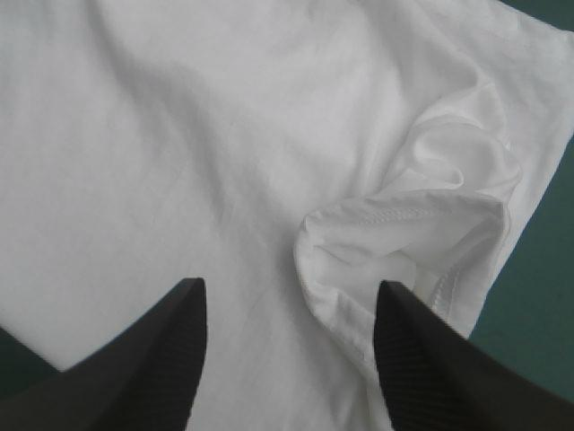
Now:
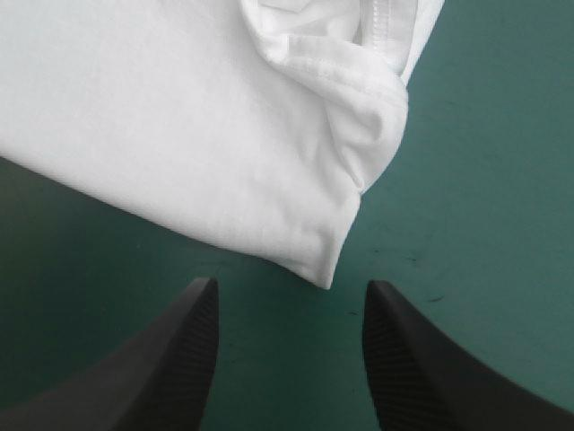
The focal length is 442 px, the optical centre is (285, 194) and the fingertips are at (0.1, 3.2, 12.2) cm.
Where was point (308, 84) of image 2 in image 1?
[352, 360]
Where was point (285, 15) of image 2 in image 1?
[339, 265]
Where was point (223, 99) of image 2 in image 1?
[263, 332]
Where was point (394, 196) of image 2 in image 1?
out of view
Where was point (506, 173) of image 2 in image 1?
out of view
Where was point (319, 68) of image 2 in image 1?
[366, 352]
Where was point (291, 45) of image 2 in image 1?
[339, 305]
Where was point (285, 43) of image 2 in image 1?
[334, 301]
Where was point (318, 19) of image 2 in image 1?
[371, 282]
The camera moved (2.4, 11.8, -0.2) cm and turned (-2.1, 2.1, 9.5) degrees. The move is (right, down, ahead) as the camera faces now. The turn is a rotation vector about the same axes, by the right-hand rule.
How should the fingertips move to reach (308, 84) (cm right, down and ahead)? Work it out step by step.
Match in image 1: (352, 360)
Lens distortion: small
Without the rotation = (352, 360) rotated by (2.1, -2.1, -9.5) degrees = (359, 329)
Parallax in y = 329 - 84 = 245 px
Pixels from centre = 329 - 194 = 135 px
Depth = (focal length * move down - pixels from centre * move ahead) / parallax = (442 * 11.8 - 135 * (-0.2)) / 245 = (5215.6 - (-27)) / 245 = 5242.6 / 245 = 21.4 cm
Right of the camera = (x - centre x) * depth / focal length = (308 - 285) * 21.4 / 442 = 1.1 cm
Down from the camera = (y - centre y) * depth / focal length = (84 - 194) * 21.4 / 442 = -5.3 cm
From the fingertips = (right, down, depth) - fingertips = (1.1, -5.3, 21.4) - (0.1, 3.2, 12.2) = (1.0, -8.5, 9.2) cm
Between the fingers? no
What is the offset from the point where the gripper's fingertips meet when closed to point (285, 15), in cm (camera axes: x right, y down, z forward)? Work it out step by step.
Match in image 1: (339, 265)
Lens distortion: small
Without the rotation = (339, 265) rotated by (2.1, -2.1, -9.5) degrees = (332, 240)
Parallax in y = 240 - 15 = 225 px
Pixels from centre = 240 - 194 = 46 px
Depth = (focal length * move down - pixels from centre * move ahead) / parallax = (442 * 11.8 - 46 * (-0.2)) / 225 = (5215.6 - (-9.2)) / 225 = 5224.8 / 225 = 23.2 cm
Right of the camera = (x - centre x) * depth / focal length = (285 - 285) * 23.2 / 442 = 0.0 cm
Down from the camera = (y - centre y) * depth / focal length = (15 - 194) * 23.2 / 442 = -9.4 cm
From the fingertips = (right, down, depth) - fingertips = (0.0, -9.4, 23.2) - (0.1, 3.2, 12.2) = (-0.1, -12.6, 11.0) cm
Between the fingers? no
